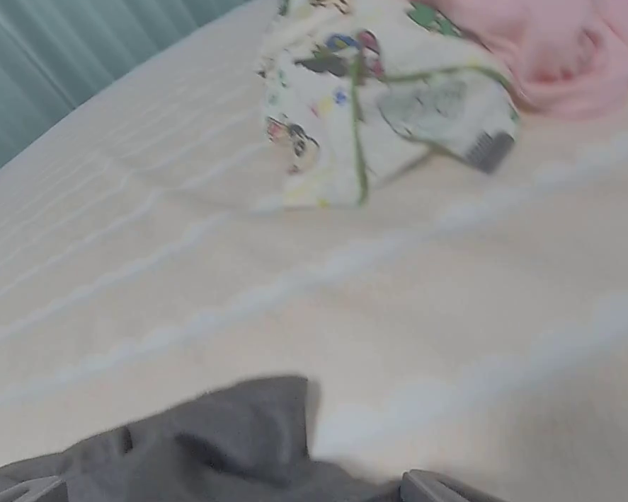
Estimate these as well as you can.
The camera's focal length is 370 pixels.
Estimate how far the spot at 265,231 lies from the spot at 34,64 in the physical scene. approx 1541 mm
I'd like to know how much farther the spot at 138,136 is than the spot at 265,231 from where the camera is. Around 231 mm, I think.
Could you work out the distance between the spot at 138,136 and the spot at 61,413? I'd say 390 mm.
